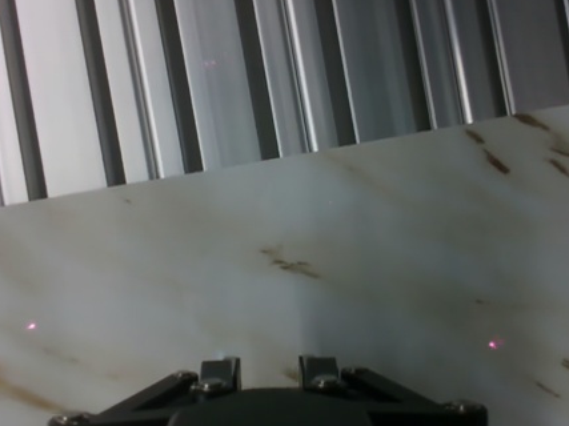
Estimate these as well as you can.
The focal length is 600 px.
How far back from the lens is the marbled board at (384, 273)?

0.305 metres

Report the depth value at the point at (315, 180).

0.305 metres

The marbled board at (384, 273) from the point at (460, 5), distance?

0.142 metres

How far is the point at (31, 366) from where the picture was taken?

0.303 metres

Guess how far the point at (324, 300) is from the lens.

0.305 metres

How far back from the lens is the point at (404, 357)?

0.305 metres

